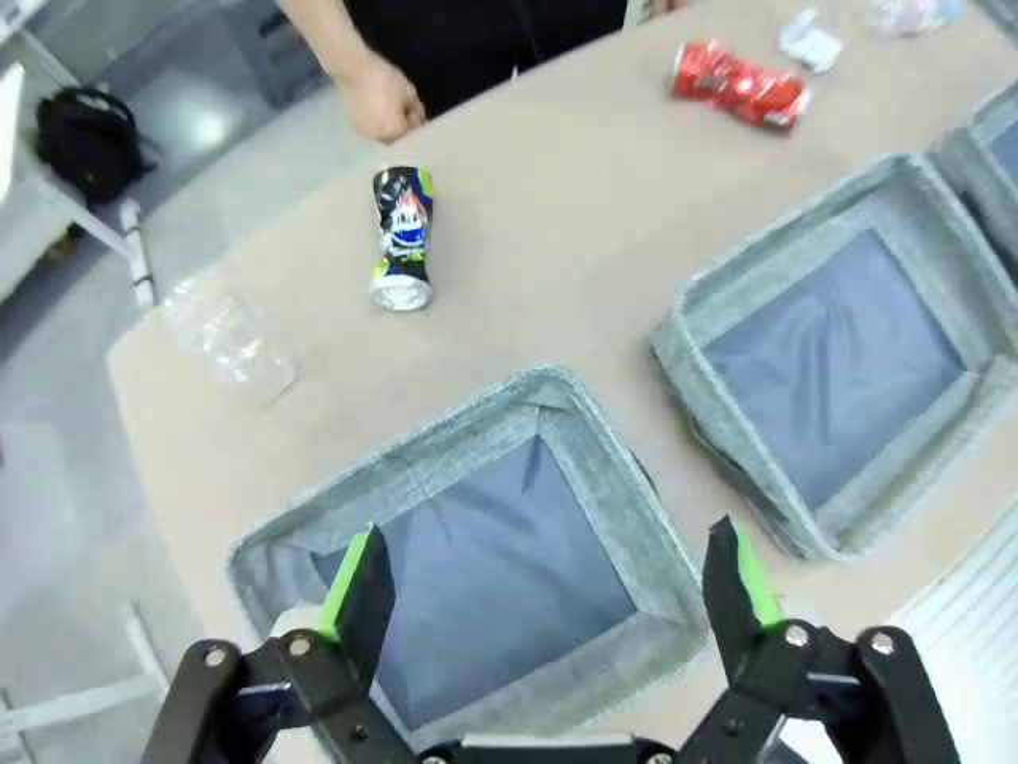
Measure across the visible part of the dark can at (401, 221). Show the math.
Actual size ≈ 12.0 cm
Endpoints: (400, 311), (403, 166)
Size in pixels = √((403 - 400)² + (311 - 166)²) = 145 px
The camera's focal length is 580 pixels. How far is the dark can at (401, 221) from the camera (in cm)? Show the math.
Distance = focal length × actual size / size in pixels = 580 × 12.0 / 145 = 48.0 cm
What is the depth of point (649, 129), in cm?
48.4
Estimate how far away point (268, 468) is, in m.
0.458
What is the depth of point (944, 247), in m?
0.393
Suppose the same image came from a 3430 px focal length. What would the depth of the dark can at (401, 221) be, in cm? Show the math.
Distance = focal length × actual size / size in pixels = 3430 × 12.0 / 145 = 283.9 cm
